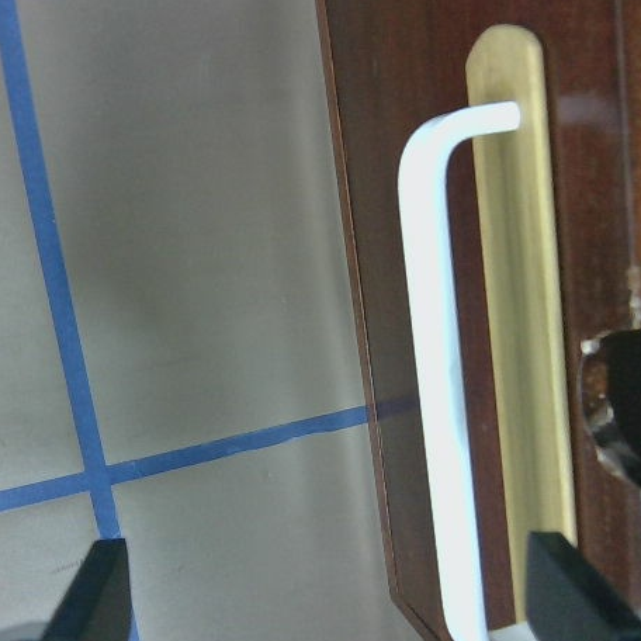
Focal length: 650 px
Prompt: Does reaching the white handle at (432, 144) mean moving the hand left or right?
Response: right

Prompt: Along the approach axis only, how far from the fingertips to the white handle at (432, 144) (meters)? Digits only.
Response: 0.017

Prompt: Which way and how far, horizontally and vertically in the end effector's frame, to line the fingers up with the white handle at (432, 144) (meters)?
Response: 0.028 to the right, then 0.100 up

